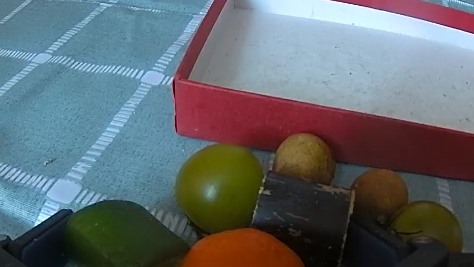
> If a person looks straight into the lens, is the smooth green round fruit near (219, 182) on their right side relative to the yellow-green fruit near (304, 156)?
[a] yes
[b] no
[a] yes
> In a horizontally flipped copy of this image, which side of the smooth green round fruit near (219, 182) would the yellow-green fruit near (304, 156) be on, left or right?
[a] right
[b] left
[b] left
